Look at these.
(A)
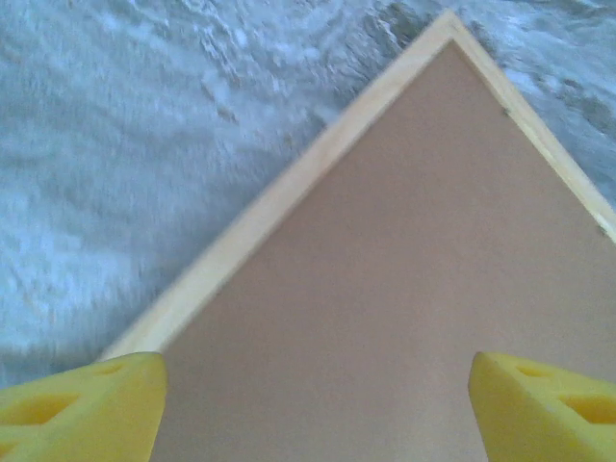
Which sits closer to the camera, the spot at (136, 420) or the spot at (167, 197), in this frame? The spot at (136, 420)
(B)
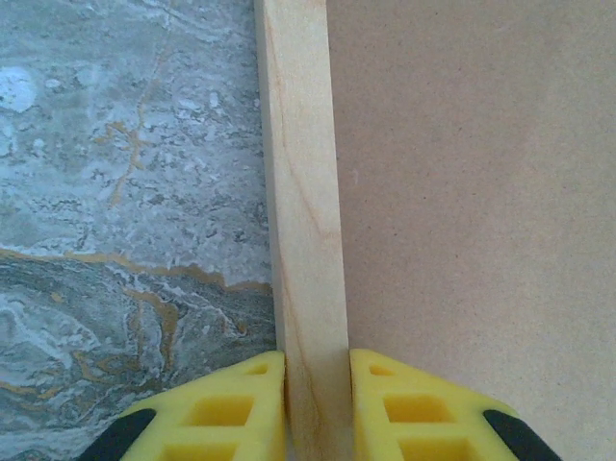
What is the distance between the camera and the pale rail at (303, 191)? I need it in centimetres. 8.5cm
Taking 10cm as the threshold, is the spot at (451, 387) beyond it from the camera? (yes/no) No
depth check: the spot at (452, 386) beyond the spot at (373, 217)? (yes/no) No
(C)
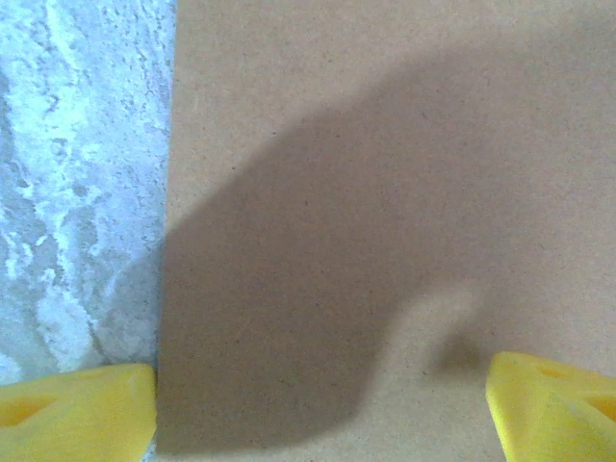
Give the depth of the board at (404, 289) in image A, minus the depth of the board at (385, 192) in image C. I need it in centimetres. 12.0cm
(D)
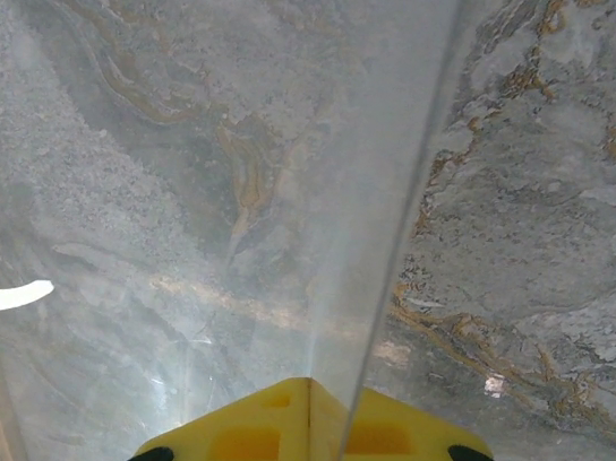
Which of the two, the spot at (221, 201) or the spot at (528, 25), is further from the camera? The spot at (221, 201)
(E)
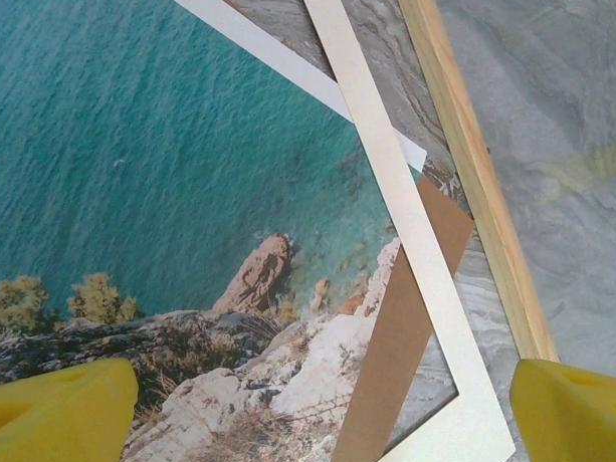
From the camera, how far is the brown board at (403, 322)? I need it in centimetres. 20.6cm
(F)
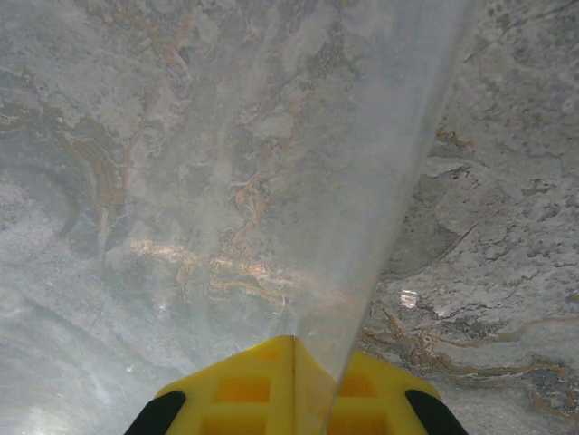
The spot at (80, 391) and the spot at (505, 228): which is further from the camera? The spot at (80, 391)
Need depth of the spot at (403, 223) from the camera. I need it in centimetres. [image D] 12.8cm
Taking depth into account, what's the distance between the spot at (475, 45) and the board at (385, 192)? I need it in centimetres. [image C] 4.7cm
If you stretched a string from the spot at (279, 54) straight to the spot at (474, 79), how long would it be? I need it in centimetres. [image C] 5.2cm
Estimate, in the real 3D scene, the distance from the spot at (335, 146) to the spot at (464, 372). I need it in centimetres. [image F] 8.7cm
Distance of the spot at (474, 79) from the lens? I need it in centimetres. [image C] 10.0cm
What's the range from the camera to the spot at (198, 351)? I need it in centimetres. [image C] 8.7cm
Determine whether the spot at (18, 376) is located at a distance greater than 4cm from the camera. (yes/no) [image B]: Yes
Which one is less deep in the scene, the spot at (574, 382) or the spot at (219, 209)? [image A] The spot at (574, 382)
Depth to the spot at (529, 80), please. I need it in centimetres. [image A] 27.7cm
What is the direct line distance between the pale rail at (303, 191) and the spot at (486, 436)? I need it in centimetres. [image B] 5.6cm
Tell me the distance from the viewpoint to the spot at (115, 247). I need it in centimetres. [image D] 16.7cm
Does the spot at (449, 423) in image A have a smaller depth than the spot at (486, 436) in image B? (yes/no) No
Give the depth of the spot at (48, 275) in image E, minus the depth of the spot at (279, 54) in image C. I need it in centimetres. 5.6cm
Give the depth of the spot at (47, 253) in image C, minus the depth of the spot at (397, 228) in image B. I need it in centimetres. -2.7cm
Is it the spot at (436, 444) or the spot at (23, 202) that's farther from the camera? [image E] The spot at (436, 444)
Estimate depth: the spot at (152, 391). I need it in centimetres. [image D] 18.4cm
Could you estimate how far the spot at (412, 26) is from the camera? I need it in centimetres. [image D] 11.4cm
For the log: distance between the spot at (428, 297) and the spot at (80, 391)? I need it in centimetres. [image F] 16.1cm
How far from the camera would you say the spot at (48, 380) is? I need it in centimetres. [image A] 7.4cm
